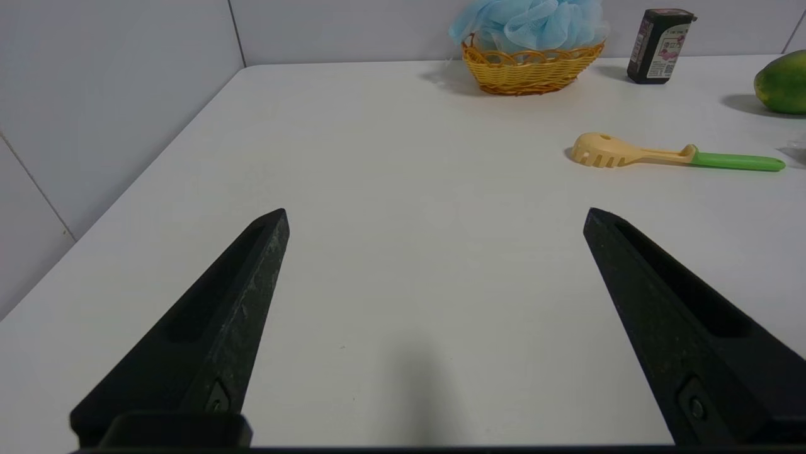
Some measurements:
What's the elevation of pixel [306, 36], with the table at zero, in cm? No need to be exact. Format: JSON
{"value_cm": 4}
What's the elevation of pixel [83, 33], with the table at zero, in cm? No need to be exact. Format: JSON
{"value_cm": 12}
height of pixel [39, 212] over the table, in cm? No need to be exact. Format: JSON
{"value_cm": 3}
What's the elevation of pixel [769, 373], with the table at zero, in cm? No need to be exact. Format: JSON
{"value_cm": 12}
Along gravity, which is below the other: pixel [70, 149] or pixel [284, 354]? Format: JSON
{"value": "pixel [284, 354]"}
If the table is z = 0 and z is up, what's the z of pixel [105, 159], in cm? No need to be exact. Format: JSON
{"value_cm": 3}
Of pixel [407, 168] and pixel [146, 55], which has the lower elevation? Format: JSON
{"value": "pixel [407, 168]"}
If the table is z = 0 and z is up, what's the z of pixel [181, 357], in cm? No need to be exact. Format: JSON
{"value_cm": 13}
